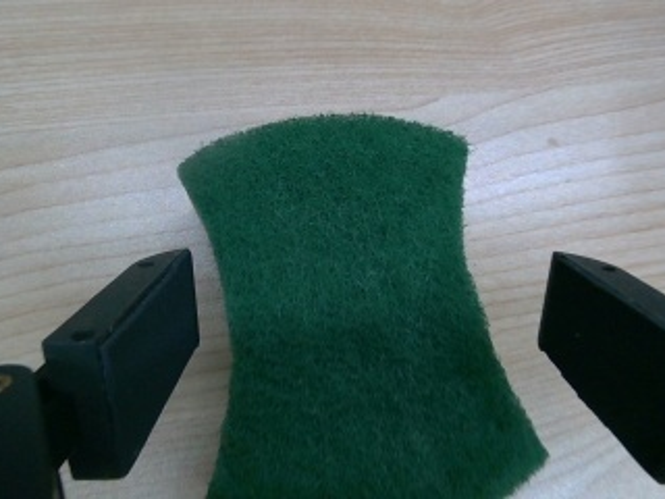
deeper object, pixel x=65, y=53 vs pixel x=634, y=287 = pixel x=65, y=53
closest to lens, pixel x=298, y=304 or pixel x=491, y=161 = pixel x=298, y=304
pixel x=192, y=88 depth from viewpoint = 14.6cm
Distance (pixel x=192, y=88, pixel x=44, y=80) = 4.6cm
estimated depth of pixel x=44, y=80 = 14.2cm
